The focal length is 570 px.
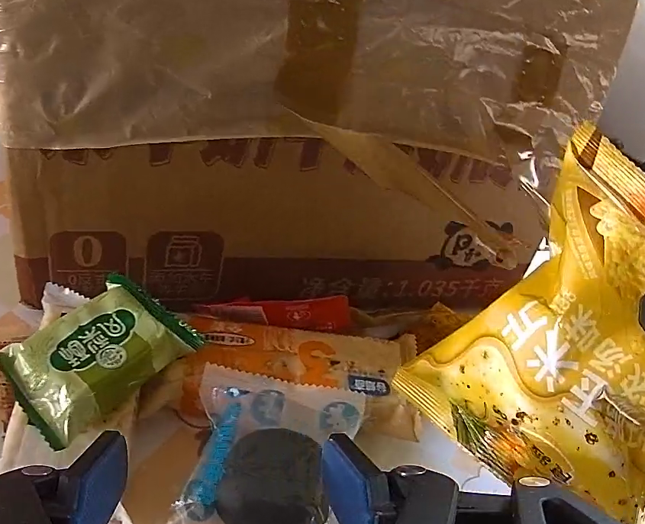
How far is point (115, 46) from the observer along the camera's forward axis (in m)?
0.187

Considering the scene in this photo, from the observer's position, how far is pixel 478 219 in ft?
0.973

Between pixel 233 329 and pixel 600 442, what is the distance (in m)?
0.157

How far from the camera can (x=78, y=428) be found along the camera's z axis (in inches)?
7.19

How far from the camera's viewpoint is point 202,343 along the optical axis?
0.227 meters

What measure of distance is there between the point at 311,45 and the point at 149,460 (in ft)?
0.578

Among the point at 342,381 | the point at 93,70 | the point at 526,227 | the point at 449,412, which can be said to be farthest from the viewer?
the point at 526,227

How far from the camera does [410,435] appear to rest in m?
0.251

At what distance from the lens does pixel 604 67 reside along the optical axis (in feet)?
0.842

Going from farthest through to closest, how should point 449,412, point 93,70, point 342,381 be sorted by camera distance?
point 342,381
point 449,412
point 93,70

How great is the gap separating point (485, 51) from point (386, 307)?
0.493 feet

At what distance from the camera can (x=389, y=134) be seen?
24.5cm

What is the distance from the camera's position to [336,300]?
29.3 centimetres

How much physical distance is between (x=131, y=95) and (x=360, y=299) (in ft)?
0.539

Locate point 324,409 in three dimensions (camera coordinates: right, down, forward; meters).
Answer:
(0.001, 0.058, 0.220)

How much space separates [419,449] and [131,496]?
12.9cm

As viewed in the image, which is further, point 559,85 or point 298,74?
point 559,85

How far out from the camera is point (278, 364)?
23.3 centimetres

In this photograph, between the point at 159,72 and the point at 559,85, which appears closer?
the point at 159,72

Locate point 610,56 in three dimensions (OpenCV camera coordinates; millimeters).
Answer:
(152, -106, 254)

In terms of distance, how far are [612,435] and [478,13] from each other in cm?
17.2

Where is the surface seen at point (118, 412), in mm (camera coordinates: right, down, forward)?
(-76, 57, 200)
